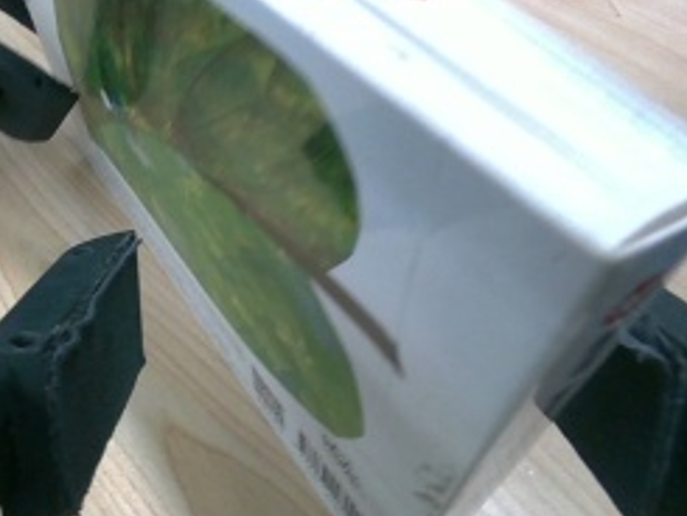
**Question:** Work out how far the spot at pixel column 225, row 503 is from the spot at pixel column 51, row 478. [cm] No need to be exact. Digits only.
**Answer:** 9

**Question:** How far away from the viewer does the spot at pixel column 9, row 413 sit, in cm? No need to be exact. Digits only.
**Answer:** 7

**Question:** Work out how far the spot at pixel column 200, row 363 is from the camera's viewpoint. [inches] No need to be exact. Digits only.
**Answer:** 7

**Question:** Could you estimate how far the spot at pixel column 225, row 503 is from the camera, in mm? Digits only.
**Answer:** 152

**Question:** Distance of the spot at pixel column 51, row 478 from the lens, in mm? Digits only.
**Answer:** 69

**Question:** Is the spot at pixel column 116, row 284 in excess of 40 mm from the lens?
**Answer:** Yes.

